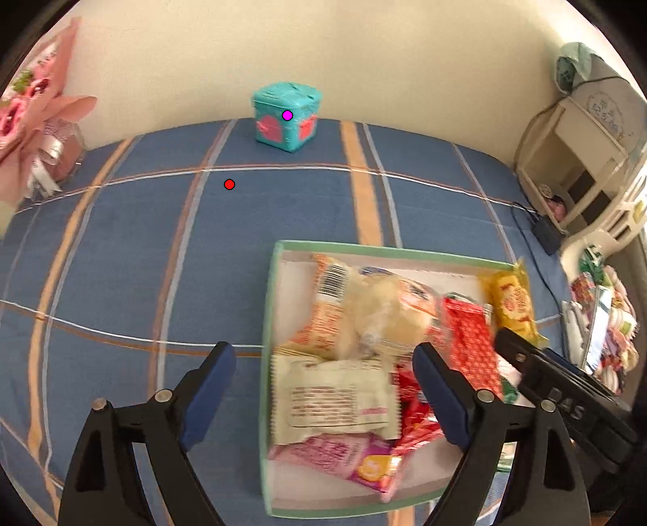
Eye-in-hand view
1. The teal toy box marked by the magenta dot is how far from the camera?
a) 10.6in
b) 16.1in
a)
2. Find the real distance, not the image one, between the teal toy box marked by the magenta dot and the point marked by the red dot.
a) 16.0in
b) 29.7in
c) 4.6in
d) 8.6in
c)
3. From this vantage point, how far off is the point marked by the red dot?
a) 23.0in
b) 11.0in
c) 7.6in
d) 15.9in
b)
